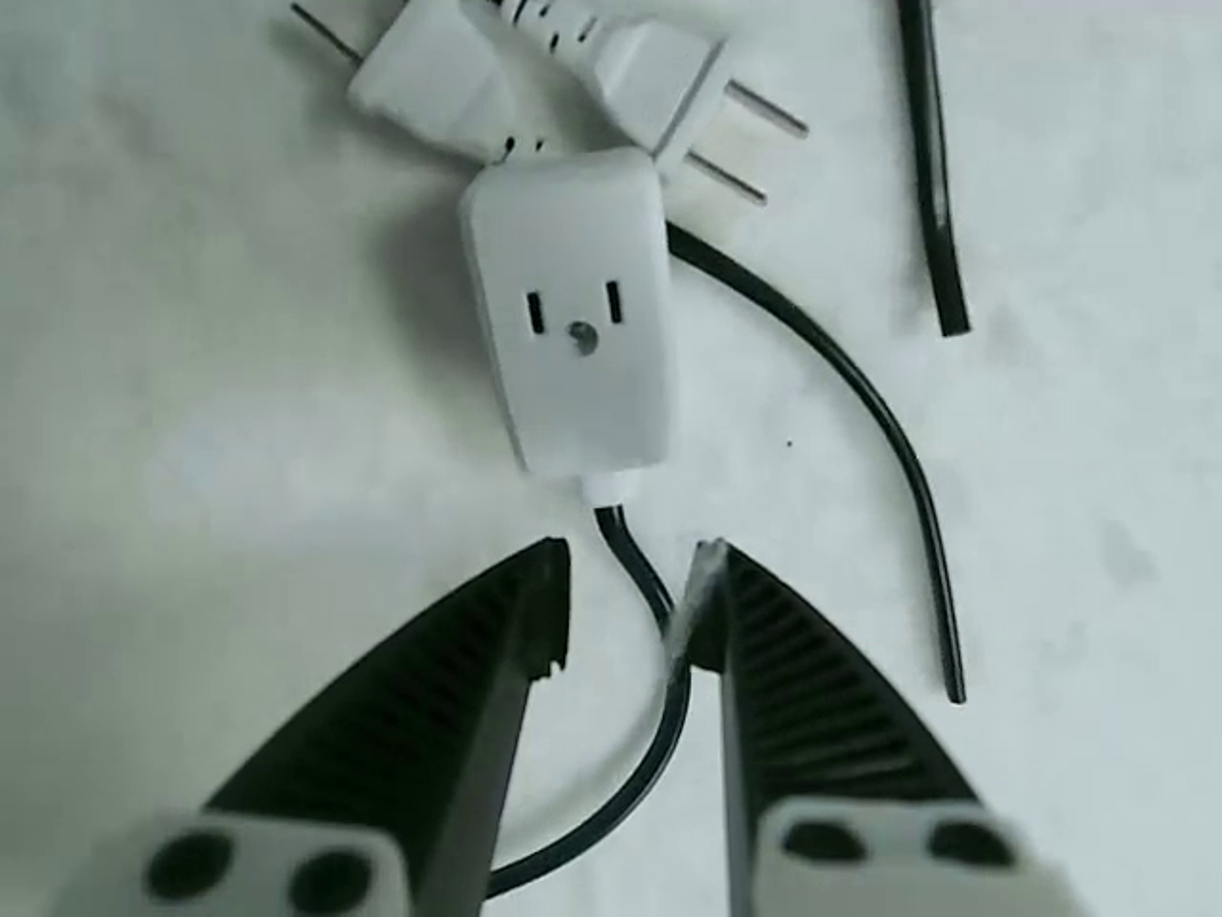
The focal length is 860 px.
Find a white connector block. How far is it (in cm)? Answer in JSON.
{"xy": [566, 237], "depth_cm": 12.7}
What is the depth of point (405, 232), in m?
0.152
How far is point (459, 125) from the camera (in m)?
0.139
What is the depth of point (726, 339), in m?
0.158
